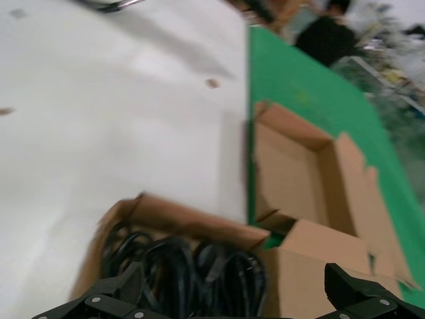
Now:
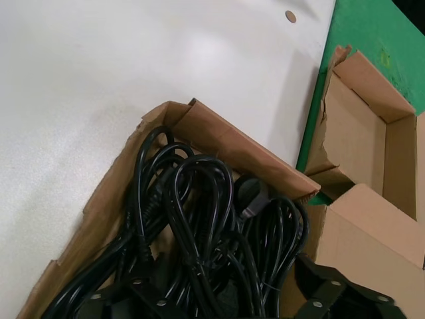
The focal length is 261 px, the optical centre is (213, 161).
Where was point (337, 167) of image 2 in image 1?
[278, 210]
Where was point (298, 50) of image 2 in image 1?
[225, 111]
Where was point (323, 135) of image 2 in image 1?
[261, 185]
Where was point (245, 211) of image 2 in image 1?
[207, 278]
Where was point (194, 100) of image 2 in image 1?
[142, 193]
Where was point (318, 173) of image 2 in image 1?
[265, 217]
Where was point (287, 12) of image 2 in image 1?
[206, 81]
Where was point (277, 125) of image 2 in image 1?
[222, 183]
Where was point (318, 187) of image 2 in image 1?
[267, 233]
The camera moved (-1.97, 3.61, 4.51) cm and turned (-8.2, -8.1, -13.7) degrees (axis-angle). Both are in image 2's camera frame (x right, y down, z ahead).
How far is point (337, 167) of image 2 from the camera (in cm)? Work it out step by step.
Match in image 1: (278, 210)
Lens distortion: small
With the camera's turn undone = (278, 210) rotated by (8.2, 8.1, 13.7) degrees = (307, 192)
Shift in x = 307 - 337 = -30 px
Pixels from centre = 307 - 213 = 94 px
Depth = (focal length * move right - pixels from centre * move ahead) / shift = (261 * (-1.97) - 94 * 4.51) / (-30) = (-514.17 - 423.94) / (-30) = -938.11 / (-30) = 31.3 cm
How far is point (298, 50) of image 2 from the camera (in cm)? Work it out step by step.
Match in image 1: (225, 111)
Lens distortion: small
With the camera's turn undone = (225, 111) rotated by (8.2, 8.1, 13.7) degrees = (280, 79)
Shift in y = 79 - 50 = 29 px
Pixels from centre = 79 - 161 = -82 px
Depth = (focal length * move down - pixels from centre * move ahead) / shift = (261 * 3.61 - (-82) * 4.51) / 29 = (942.21 - (-369.82)) / 29 = 1312.03 / 29 = 45.2 cm
